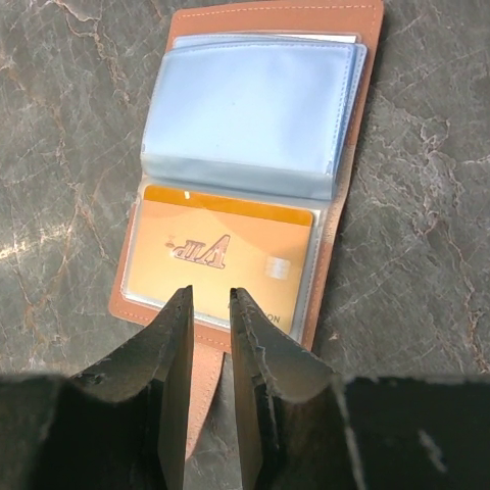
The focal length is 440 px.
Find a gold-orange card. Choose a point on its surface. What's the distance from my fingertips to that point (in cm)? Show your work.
Where the fingertips would meet: pixel (210, 296), depth ≈ 15.0 cm
Gold-orange card: pixel (215, 242), depth ≈ 20.0 cm
Ahead = object depth - fingertip depth = 20.0 - 15.0 = 5.0 cm
Right of the fingertips ≈ 0.2 cm
Down from the fingertips ≈ -1.9 cm
Total distance = sqrt(ahead^2 + right^2 + down^2) = sqrt(5.0^2 + 0.2^2 + (-1.9)^2) = 5.4 cm
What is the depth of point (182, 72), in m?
0.209
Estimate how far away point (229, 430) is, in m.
0.209
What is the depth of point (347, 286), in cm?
18.8
